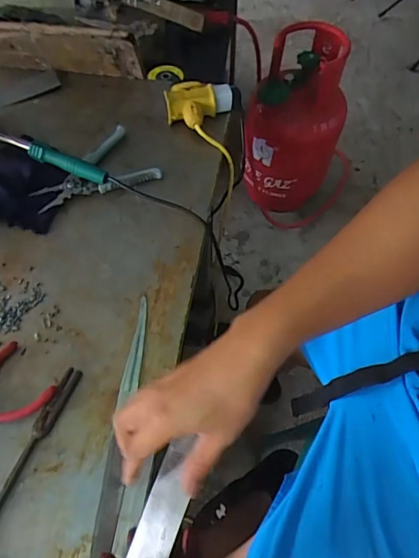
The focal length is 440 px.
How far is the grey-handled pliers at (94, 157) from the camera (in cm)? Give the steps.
Edges: (29, 197), (121, 125)
Real span across the view ≈ 18.3 cm
Span in pixels = sqrt((121 - 29)^2 + (197 - 125)^2) = 117 px
Distance from the camera = focal length * real span / span in pixels = 440 * 18.3 / 117 = 68.8 cm
